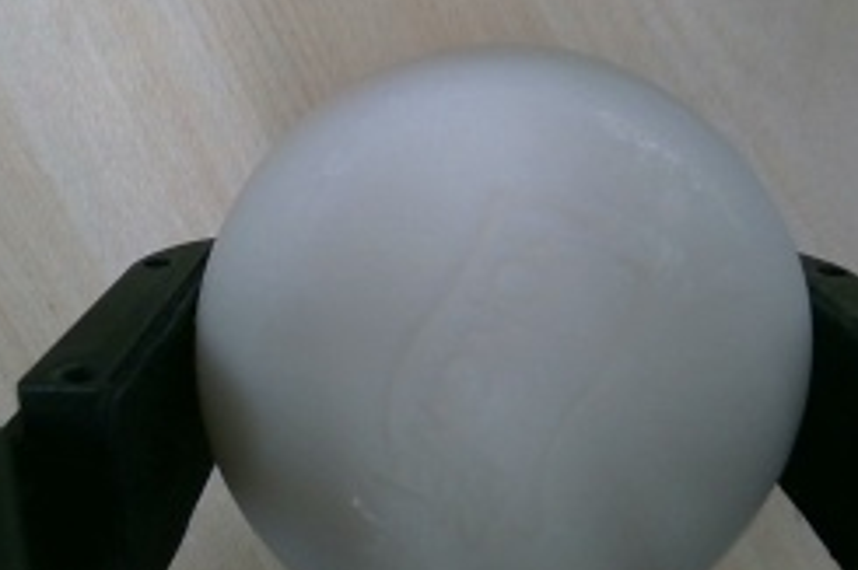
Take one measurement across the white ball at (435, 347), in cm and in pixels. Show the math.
True size ≈ 6.0 cm
Opposite edges: (201, 347), (807, 347)
Size in pixels = 807 − 201 = 606 px
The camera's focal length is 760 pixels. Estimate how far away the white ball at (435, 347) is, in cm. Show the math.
Depth = focal length × true size ÷ size in pixels = 760 × 6.0 ÷ 606 = 7.5 cm
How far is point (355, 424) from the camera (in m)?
0.07
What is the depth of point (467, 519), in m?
0.07
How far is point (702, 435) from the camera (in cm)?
7.2
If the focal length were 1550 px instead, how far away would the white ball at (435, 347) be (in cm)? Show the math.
Depth = focal length × true size ÷ size in pixels = 1550 × 6.0 ÷ 606 = 15.3 cm
